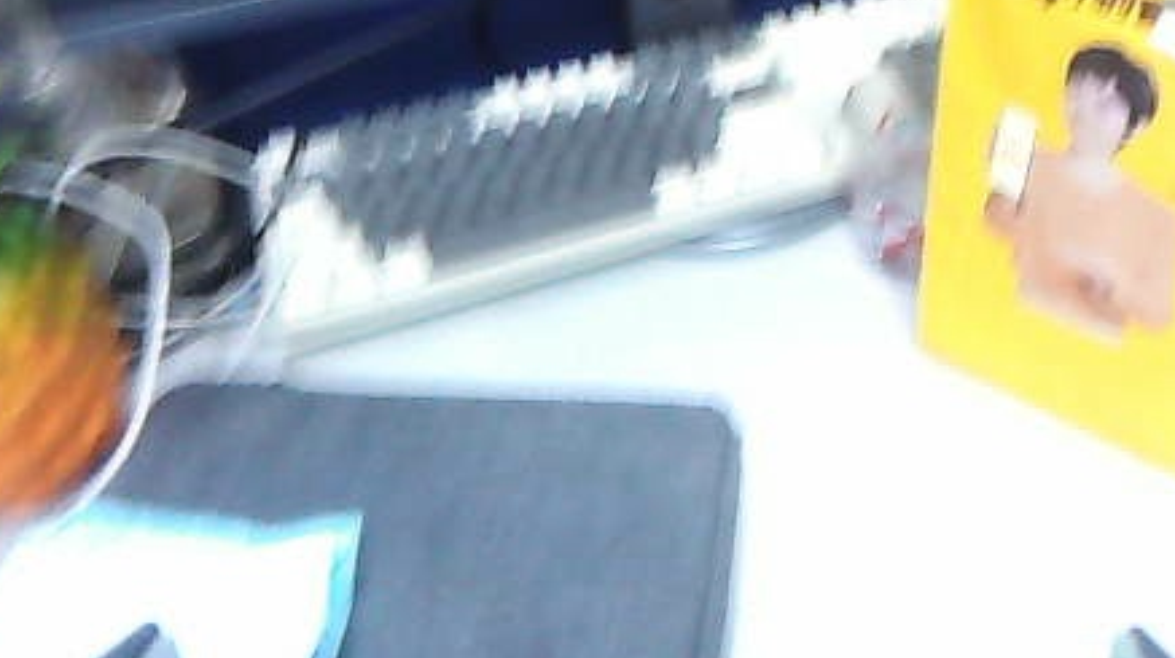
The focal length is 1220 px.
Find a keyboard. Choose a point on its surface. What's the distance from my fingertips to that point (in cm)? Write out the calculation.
Where the fingertips would meet: pixel (637, 642), depth ≈ 9.5 cm
Keyboard: pixel (415, 210), depth ≈ 63.9 cm
Ahead = object depth − fingertip depth = 63.9 − 9.5 = 54.4 cm
Right of the fingertips ≈ -16.9 cm
Down from the fingertips ≈ -0.8 cm
Straight-line distance = √(ahead² + right² + down²) = √(54.4² + (-16.9)² + (-0.8)²) = 57.0 cm
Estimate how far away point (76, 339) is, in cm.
52.0
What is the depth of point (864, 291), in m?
0.626
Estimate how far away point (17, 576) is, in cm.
43.2
